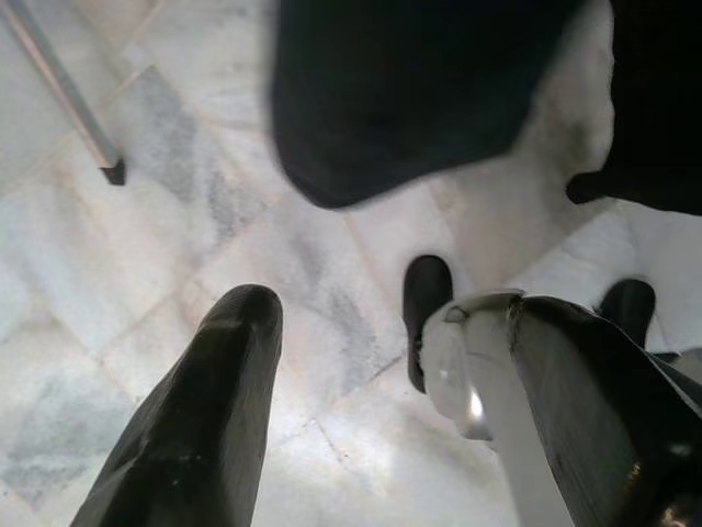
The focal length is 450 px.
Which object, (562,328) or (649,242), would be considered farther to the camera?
(649,242)

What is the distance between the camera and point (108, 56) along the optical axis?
63.5cm

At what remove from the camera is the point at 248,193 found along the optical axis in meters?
0.644

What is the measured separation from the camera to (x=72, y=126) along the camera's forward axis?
2.116 feet

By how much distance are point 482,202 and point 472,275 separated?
104mm

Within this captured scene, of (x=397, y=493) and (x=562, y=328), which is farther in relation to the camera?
(x=397, y=493)

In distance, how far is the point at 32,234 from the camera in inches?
26.05

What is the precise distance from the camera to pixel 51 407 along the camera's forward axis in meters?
0.681

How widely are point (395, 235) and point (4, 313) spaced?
60.1 centimetres

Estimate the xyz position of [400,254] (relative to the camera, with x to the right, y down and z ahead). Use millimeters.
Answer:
(65, -14, 642)

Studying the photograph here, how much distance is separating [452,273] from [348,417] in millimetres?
264

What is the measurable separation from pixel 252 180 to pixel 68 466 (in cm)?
52.7

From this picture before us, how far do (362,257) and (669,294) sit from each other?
442mm

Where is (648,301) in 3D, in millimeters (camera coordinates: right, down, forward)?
(414, 53, 629)

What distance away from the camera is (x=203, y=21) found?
2.060 ft

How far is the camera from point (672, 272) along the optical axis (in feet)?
2.072

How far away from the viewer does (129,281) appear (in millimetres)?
662

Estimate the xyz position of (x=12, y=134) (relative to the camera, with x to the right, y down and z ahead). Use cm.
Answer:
(-50.2, -19.0, 64.9)

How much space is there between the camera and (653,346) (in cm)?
64.2

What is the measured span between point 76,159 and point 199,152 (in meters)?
0.184
